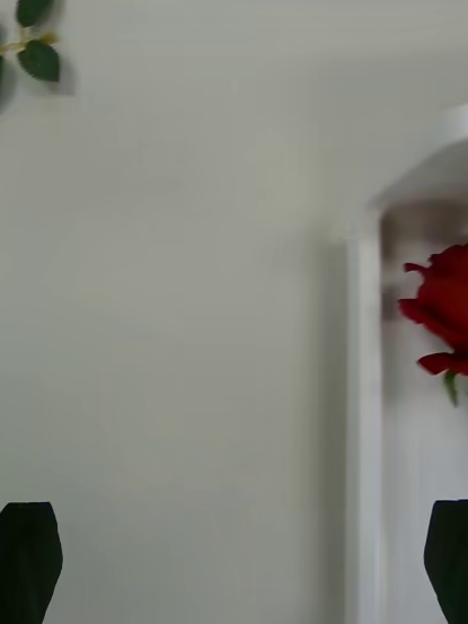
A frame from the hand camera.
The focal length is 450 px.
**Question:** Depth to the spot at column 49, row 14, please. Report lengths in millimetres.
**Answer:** Roughly 328 millimeters.

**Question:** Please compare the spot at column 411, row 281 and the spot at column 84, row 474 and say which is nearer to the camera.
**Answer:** The spot at column 411, row 281.

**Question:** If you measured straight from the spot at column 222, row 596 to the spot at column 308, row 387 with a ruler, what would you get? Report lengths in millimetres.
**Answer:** Roughly 155 millimeters.

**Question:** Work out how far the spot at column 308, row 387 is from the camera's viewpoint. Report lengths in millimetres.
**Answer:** Roughly 298 millimeters.

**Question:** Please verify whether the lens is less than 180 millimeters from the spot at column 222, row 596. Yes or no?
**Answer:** No.

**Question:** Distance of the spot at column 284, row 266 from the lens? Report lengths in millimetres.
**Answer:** Roughly 301 millimeters.

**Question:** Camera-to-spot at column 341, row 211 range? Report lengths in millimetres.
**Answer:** Roughly 295 millimeters.

